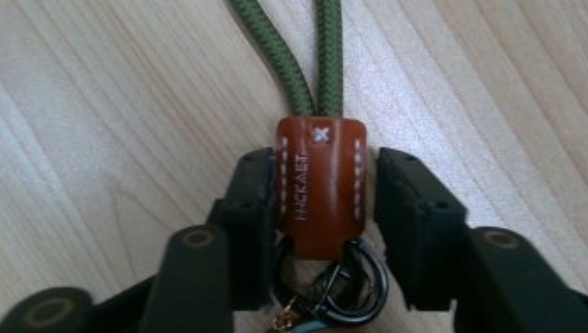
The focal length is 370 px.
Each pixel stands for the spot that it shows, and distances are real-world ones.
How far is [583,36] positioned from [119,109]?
0.464ft

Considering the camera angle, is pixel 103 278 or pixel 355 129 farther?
pixel 103 278

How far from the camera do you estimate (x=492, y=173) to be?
0.111 meters

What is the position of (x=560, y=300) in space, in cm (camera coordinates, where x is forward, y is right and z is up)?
(5.3, 3.9, -1.9)

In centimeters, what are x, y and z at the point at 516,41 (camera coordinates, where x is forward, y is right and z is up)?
(10.8, 6.7, 3.8)

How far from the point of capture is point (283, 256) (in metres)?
0.090

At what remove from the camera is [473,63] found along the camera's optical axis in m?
0.109

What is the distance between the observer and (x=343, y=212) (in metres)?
0.086

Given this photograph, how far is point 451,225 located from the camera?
6.8cm

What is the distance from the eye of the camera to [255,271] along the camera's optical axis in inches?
2.91

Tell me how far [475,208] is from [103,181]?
0.113 metres

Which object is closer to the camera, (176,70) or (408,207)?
(408,207)

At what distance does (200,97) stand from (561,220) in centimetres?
11.7

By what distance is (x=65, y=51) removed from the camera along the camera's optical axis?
4.25 inches

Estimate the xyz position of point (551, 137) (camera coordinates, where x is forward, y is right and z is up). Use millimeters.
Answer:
(111, 79, 9)

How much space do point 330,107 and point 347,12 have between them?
1.40 inches

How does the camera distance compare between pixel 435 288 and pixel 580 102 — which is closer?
pixel 435 288

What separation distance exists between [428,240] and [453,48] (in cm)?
6.7

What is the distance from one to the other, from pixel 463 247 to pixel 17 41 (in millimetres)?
131

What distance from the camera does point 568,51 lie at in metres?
0.109

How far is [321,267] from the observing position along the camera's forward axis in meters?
0.113
